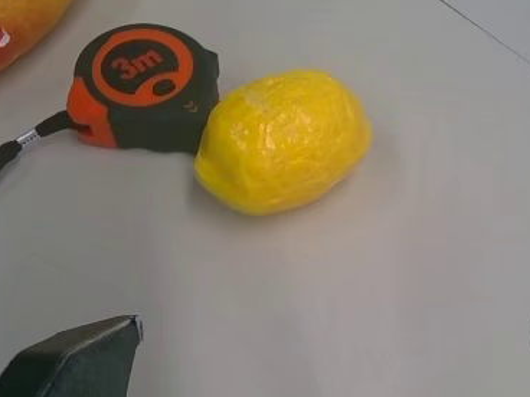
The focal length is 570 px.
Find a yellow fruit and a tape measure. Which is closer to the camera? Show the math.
Yellow fruit: at (290, 133), depth ~ 22.1 cm
Tape measure: at (146, 82), depth ~ 24.9 cm
Comparison: 22.1 < 24.9
Closer: yellow fruit
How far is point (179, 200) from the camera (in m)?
0.259
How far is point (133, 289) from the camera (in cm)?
23.8
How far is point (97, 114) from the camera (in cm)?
24.4
